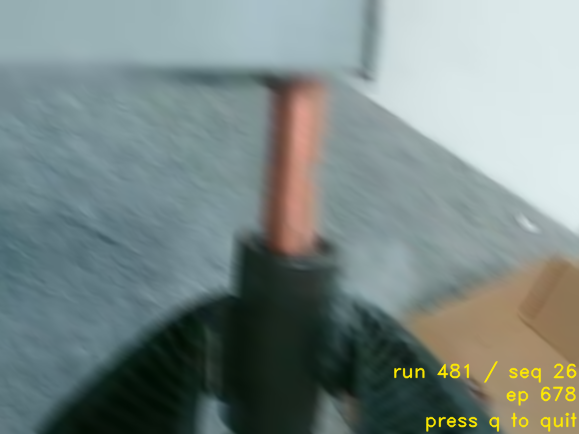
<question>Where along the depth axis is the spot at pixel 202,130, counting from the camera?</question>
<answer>45.5 cm</answer>
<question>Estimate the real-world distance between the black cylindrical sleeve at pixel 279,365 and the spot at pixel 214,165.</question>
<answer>32.4 cm</answer>
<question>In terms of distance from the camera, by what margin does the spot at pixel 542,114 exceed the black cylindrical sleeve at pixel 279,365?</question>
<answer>35.9 cm</answer>
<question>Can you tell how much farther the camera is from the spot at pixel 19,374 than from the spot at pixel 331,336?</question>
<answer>16.0 cm</answer>
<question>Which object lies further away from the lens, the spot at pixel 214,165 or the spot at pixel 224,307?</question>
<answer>the spot at pixel 214,165</answer>
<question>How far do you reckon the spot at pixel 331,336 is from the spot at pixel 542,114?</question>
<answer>41.1 cm</answer>
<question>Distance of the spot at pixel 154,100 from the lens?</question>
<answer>47.1 cm</answer>
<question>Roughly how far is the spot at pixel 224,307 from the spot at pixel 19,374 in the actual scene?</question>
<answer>18.9 cm</answer>
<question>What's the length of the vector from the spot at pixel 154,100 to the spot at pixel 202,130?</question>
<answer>4.6 cm</answer>
